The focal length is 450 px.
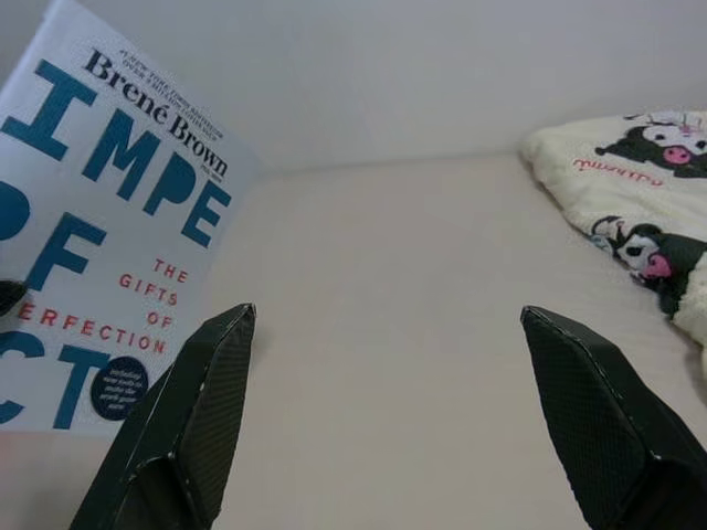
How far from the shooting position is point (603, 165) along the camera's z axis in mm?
829

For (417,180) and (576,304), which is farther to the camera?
(417,180)

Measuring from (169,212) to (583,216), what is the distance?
0.694 meters

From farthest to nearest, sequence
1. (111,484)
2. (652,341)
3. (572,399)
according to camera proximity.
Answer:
1. (652,341)
2. (572,399)
3. (111,484)

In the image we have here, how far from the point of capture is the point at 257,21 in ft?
2.797

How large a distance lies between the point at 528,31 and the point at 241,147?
784 millimetres

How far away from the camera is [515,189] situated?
88.7 cm

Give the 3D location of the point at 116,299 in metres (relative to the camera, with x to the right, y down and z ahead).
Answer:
(-0.141, 0.023, 0.272)

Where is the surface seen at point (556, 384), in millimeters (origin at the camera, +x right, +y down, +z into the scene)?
(44, 26, 95)

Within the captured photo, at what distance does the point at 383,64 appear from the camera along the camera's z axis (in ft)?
2.966

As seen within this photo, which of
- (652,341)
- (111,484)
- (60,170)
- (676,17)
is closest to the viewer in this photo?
(111,484)

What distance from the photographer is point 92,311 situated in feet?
0.854

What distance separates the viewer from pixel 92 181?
0.248m

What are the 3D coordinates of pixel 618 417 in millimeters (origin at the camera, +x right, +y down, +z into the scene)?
(43, 25, 72)

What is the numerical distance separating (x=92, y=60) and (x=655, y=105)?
1113mm

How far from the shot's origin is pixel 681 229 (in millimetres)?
670

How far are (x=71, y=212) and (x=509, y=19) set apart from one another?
2.914 feet

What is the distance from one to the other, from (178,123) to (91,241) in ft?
0.296

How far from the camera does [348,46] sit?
2.896ft

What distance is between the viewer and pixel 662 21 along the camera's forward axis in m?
0.874

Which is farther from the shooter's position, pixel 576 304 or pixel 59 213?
pixel 576 304
